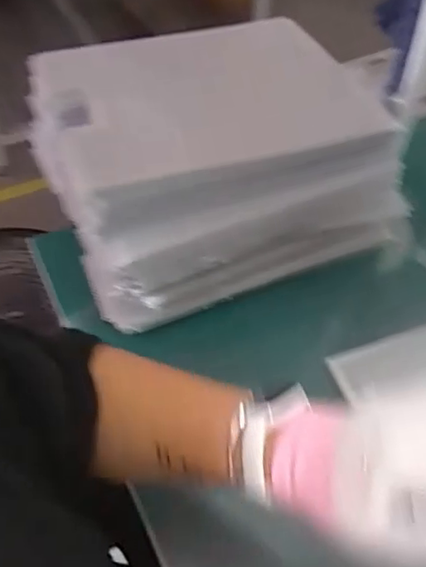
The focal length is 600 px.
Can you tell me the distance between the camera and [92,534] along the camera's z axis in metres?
0.432

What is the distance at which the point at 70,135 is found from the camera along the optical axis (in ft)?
1.990

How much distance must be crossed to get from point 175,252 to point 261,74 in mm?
243

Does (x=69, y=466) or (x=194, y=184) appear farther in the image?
(x=194, y=184)

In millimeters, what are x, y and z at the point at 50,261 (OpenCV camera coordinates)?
(-193, -27, 719)

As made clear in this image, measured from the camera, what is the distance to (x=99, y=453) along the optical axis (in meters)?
0.432

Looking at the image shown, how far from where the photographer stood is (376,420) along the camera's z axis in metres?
0.334

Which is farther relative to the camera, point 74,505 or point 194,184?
point 194,184

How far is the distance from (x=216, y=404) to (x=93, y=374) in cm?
9.7

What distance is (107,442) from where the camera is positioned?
43.0cm

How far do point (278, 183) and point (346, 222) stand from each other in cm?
11.2

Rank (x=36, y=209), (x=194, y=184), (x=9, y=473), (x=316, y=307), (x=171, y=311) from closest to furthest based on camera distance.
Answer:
(x=9, y=473)
(x=194, y=184)
(x=171, y=311)
(x=316, y=307)
(x=36, y=209)

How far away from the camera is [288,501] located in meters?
0.365

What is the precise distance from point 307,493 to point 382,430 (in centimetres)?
6.2

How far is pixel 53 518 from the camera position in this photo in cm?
42.8

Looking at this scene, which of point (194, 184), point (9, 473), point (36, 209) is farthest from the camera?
point (36, 209)

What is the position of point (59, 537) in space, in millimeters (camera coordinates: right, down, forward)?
(-103, 171, 428)

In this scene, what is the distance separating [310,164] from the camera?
613 millimetres

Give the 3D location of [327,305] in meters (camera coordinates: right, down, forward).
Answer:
(0.143, 0.026, 0.739)

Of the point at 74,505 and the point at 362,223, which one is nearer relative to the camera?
the point at 74,505

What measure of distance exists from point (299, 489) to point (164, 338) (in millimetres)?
326

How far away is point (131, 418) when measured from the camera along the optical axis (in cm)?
42.9

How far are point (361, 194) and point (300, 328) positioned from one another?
0.597 feet
